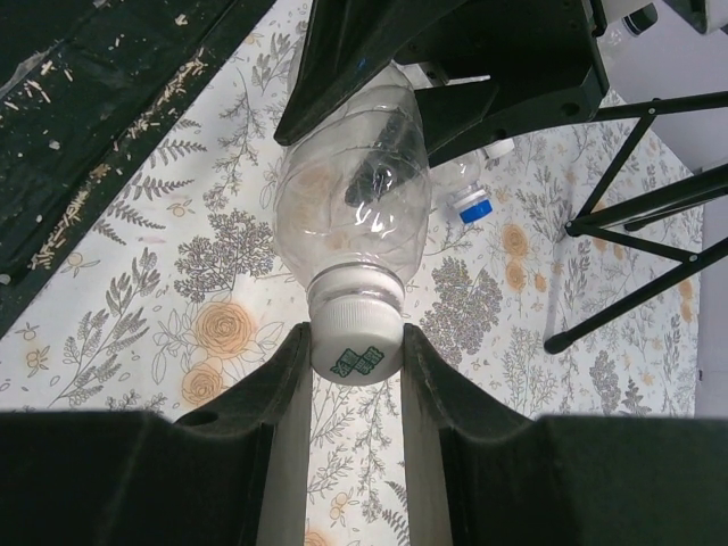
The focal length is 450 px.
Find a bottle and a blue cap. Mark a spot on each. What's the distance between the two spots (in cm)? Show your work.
Bottle: pixel (355, 190), depth ≈ 15.1 cm
Blue cap: pixel (481, 209), depth ≈ 41.5 cm
Gap in the image plane ≈ 11.7 cm
Depth gap = 41.5 − 15.1 = 26.4 cm
Distance = √(gap in the image plane² + depth gap²) = √(11.7² + 26.4²) = 28.9 cm
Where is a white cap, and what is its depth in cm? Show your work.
Pixel: (355, 298)
Opposite edges: (356, 264), (356, 385)
Size in the image = 385 − 264 = 121 px
Real size ≈ 3.7 cm
Distance = focal length × real size / size in the image = 450 × 3.7 / 121 = 13.8 cm
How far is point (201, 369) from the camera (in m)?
0.305
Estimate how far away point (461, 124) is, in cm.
20.5
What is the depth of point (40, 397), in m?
0.258
